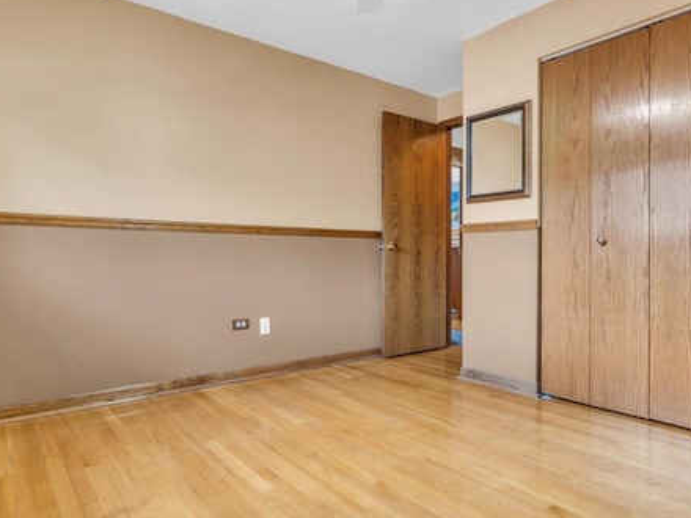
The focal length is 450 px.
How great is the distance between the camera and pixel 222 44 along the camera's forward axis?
310cm

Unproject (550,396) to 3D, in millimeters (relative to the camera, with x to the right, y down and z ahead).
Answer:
(1239, 830, 2603)

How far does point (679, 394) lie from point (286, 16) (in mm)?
3054

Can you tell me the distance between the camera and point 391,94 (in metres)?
3.94

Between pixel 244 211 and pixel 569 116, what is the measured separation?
2147 mm

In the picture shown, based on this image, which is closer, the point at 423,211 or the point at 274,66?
the point at 274,66

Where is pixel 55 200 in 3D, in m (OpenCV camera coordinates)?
(-1.56, -0.31, 2.54)

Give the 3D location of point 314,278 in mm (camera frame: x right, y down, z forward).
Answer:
(-227, 157, 3492)

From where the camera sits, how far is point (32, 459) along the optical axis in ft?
6.26

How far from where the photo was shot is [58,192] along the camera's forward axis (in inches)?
100

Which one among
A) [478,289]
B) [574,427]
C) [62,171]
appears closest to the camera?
[574,427]

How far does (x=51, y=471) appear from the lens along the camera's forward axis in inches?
70.5

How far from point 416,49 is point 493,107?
753 millimetres

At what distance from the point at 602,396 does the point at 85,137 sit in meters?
3.20

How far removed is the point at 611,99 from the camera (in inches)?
93.7

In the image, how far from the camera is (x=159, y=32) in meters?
2.88

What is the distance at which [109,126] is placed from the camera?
2.69 metres

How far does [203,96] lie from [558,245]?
2.42 meters

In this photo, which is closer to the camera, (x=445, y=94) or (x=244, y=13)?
(x=244, y=13)

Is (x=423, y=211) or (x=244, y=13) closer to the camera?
(x=244, y=13)

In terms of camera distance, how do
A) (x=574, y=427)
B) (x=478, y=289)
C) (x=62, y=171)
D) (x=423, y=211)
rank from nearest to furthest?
(x=574, y=427) < (x=62, y=171) < (x=478, y=289) < (x=423, y=211)

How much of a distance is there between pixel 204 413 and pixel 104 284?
949 mm

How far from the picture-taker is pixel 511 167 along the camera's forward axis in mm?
2856
